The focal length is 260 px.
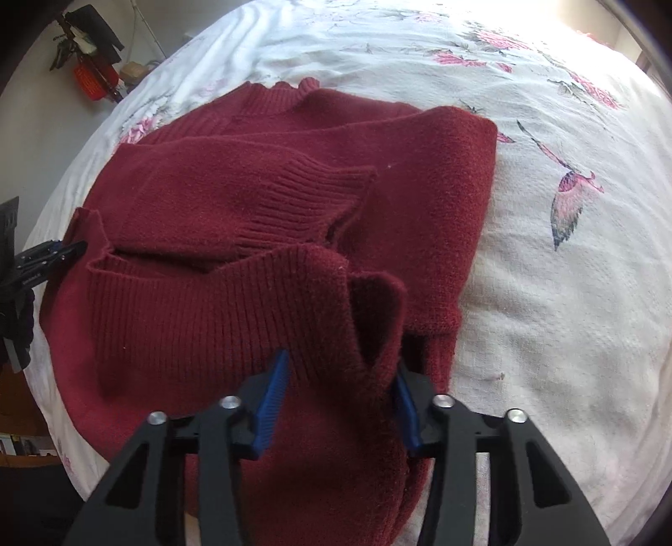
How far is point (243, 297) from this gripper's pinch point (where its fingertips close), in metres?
0.06

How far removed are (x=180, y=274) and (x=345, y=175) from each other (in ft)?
0.44

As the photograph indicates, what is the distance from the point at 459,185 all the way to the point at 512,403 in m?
0.12

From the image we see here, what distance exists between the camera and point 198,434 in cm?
6.2

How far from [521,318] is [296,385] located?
0.13m

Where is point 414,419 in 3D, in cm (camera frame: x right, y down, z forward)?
(2.5, 4.2, 7.2)

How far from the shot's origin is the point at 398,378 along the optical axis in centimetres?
9.4

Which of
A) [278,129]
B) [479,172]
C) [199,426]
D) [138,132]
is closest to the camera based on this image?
[199,426]

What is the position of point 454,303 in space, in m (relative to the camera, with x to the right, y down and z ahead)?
(0.058, 0.008, 0.117)

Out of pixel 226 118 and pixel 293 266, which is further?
pixel 226 118

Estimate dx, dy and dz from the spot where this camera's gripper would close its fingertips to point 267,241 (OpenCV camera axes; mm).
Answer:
(-41, -63, 18)

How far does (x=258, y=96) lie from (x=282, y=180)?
17.3 cm

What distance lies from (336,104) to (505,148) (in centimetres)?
15.6

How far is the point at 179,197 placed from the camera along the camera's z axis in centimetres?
17.7

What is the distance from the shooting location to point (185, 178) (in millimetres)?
184

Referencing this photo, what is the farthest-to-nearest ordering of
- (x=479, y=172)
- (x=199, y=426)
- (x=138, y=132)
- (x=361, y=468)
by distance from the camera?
(x=138, y=132)
(x=479, y=172)
(x=361, y=468)
(x=199, y=426)

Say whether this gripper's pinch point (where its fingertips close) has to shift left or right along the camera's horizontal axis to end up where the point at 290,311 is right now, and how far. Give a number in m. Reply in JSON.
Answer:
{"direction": "left", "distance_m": 0.023}

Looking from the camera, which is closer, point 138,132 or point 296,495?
point 296,495

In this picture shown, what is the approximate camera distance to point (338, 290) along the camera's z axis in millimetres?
108

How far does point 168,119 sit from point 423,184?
17.48 inches

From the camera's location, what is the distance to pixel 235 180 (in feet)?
0.56

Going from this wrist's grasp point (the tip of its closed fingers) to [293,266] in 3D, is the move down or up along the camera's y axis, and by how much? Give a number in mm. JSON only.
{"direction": "up", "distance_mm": 46}

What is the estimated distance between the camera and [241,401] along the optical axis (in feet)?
0.25

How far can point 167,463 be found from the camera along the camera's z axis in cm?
4.9

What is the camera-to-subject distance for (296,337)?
0.12 meters

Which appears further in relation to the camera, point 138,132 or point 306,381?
point 138,132

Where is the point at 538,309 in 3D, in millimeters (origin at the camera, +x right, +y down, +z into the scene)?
(119, 13, 117)
